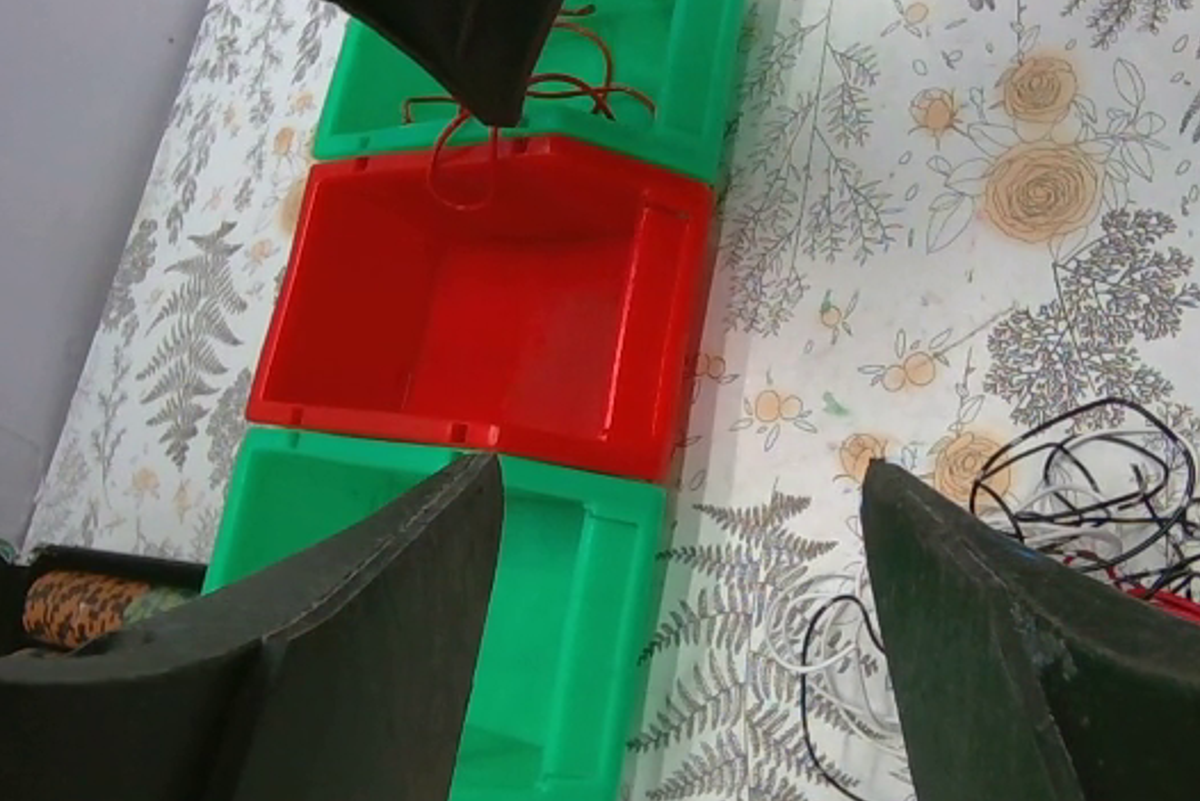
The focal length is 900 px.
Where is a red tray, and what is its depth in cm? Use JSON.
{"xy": [507, 306], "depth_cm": 43.0}
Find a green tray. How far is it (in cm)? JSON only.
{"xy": [557, 678], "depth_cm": 31.7}
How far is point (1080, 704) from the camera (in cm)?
6.8
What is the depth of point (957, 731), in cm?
9.8
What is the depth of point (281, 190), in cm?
54.3
